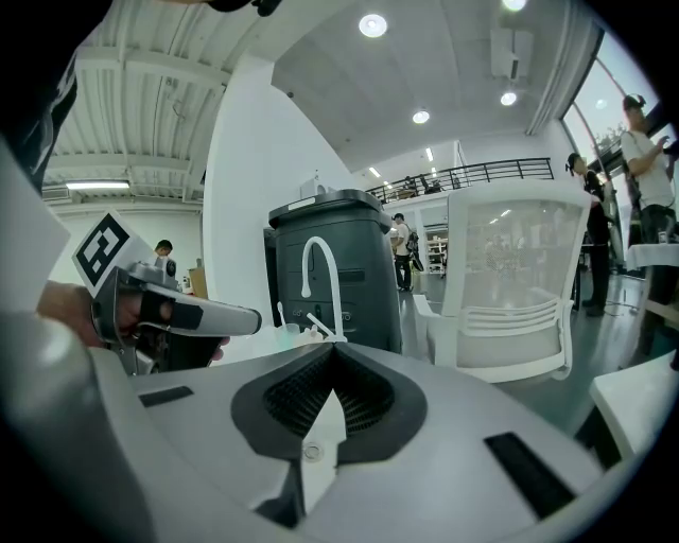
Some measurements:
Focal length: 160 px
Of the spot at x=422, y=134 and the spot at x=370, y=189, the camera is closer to the spot at x=422, y=134.
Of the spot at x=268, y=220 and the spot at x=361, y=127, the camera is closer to the spot at x=268, y=220.
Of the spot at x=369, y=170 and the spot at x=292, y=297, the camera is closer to the spot at x=292, y=297.
